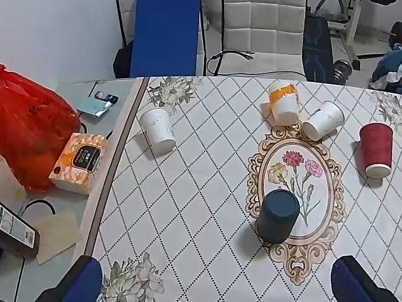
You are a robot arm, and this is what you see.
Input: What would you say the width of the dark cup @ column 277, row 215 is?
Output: 0.063 m
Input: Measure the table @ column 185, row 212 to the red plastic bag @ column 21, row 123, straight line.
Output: 0.422 m
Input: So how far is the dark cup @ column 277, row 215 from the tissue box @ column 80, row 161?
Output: 0.436 m
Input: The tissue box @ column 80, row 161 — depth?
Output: 0.592 m
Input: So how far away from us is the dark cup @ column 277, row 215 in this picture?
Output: 0.451 m
